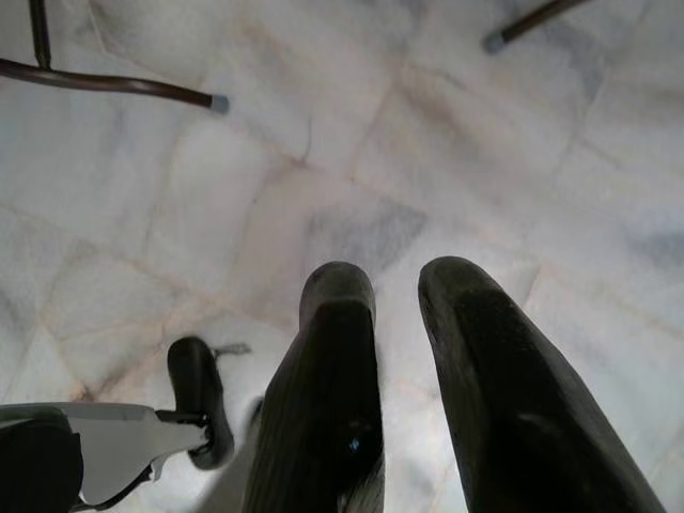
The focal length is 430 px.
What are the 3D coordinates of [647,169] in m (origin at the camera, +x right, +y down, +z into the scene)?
(0.464, -0.126, 0.656)

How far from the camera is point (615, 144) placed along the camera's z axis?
66.0 cm

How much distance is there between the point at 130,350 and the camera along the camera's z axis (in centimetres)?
67.3

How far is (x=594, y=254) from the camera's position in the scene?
0.64 meters

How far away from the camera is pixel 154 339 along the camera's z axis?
0.67 metres

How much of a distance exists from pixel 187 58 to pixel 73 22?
196 mm

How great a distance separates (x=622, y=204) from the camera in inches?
25.67

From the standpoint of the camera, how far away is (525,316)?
0.07 m

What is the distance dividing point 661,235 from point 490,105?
1.059 ft

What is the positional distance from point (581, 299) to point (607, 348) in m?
0.08

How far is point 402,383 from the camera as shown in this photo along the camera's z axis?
2.124 ft

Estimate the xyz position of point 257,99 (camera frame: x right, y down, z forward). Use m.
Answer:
(-0.134, -0.241, 0.686)

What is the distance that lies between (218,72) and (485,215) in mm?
475

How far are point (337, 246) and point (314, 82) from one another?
26.2cm

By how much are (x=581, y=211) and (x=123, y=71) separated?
29.38 inches

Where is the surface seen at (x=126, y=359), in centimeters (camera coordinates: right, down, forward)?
(-33.4, 16.6, 67.3)

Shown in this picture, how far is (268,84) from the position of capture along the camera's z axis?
0.69m

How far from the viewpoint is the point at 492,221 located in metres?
0.65
